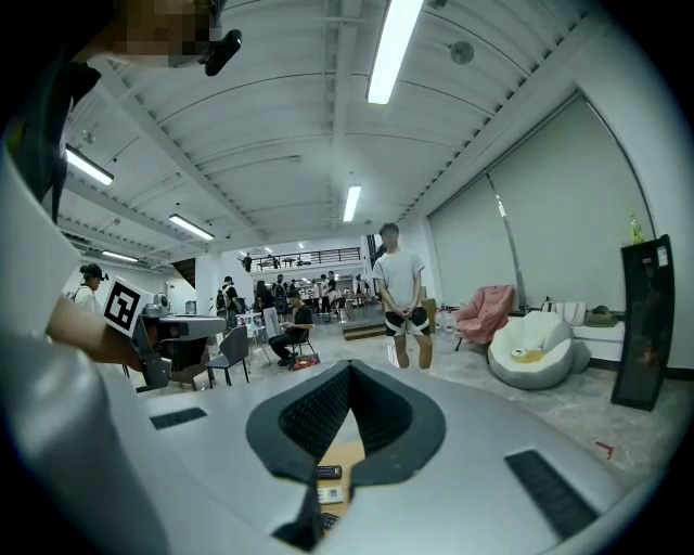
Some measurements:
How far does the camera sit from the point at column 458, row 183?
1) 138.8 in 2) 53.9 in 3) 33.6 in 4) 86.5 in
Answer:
4
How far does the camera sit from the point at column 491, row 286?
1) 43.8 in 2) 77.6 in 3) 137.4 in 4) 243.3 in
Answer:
2
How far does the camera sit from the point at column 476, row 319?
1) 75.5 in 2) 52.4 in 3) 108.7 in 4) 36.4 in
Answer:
1
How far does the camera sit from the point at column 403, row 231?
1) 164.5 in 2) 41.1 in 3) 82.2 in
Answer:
1
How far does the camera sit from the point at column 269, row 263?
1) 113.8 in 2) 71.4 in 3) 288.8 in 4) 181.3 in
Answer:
4
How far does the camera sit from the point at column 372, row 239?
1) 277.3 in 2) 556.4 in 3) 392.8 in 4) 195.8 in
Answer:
4
